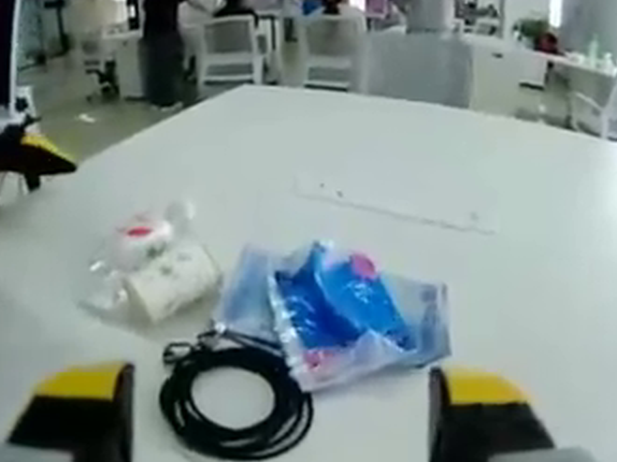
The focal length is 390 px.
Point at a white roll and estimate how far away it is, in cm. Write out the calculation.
Position in the image: (186, 272)
Endpoints: (156, 258), (186, 306)
Apparent span = sqrt((186 - 156)**2 + (306 - 258)**2) = 57 px
Real span ~ 5.2 cm
Depth = focal length * real span / apparent span = 390 * 5.2 / 57 = 35.6 cm
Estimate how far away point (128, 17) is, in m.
5.445
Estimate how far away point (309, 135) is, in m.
0.788
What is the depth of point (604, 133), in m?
1.817
